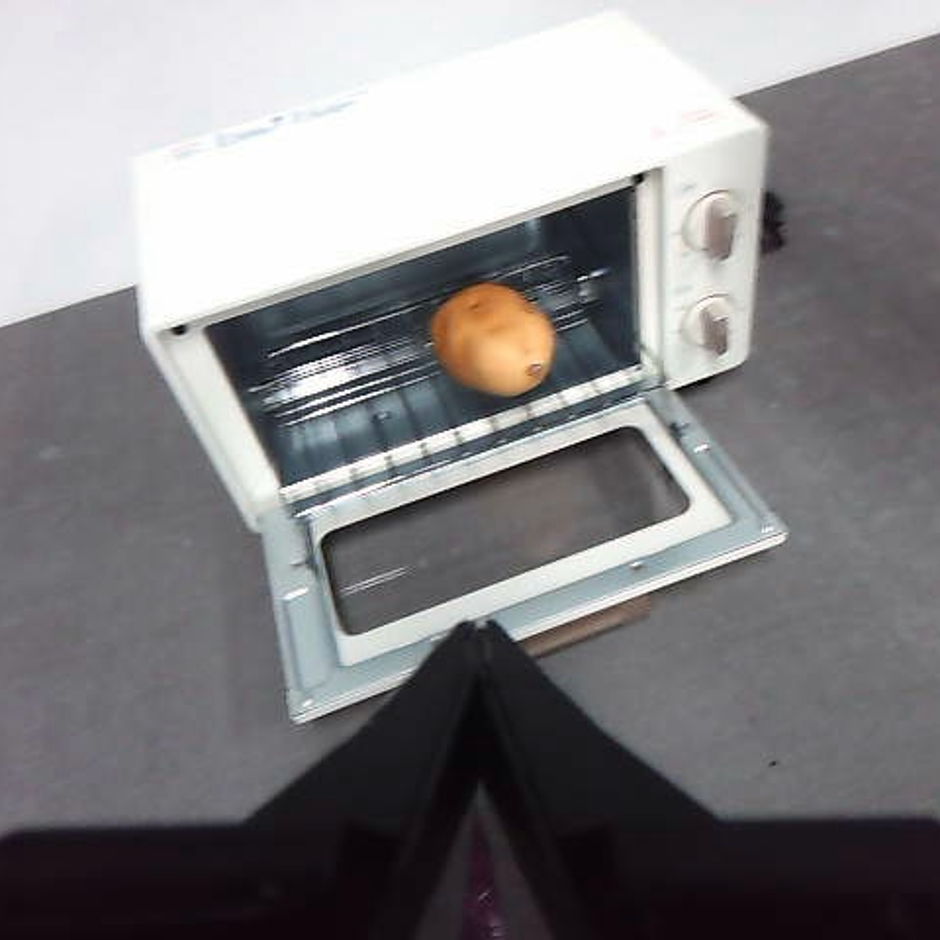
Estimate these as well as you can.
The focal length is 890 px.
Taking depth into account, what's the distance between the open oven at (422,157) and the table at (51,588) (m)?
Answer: 0.394 m
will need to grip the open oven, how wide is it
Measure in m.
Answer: 0.361 m
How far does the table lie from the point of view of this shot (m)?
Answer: 0.633 m
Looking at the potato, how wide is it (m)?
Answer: 0.078 m
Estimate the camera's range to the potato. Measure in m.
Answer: 0.536 m
